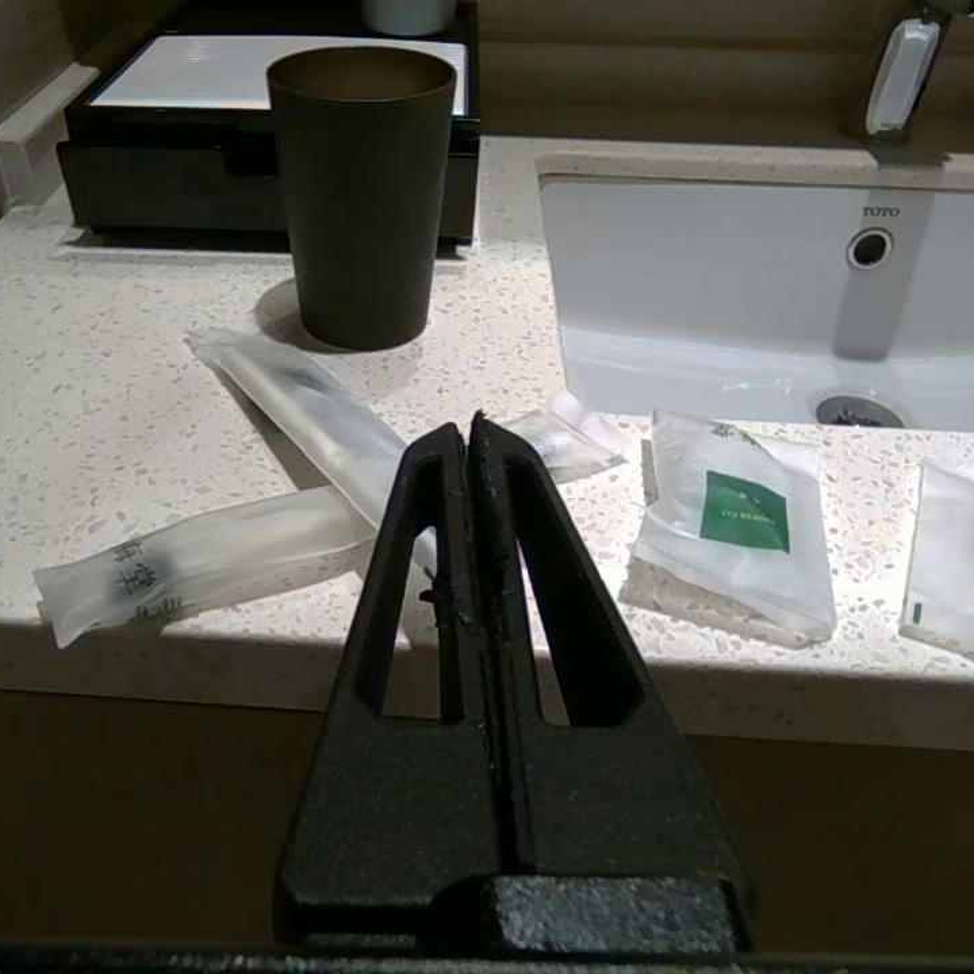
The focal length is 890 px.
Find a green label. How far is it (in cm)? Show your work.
Location: (746, 522)
Edge pixels: (705, 506), (787, 516)
Apparent size = sqrt((787 - 705)^2 + (516 - 506)^2) = 83 px
Physical size ≈ 2.7 cm
Distance from the camera = focal length * physical size / apparent size = 890 * 2.7 / 83 = 29.0 cm
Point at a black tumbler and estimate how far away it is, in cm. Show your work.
Location: (367, 252)
Edge pixels: (283, 198), (441, 198)
Apparent size = 441 - 283 = 158 px
Physical size ≈ 6.4 cm
Distance from the camera = focal length * physical size / apparent size = 890 * 6.4 / 158 = 36.1 cm
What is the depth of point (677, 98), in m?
0.652
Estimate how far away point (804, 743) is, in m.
0.288
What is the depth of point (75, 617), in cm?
26.1
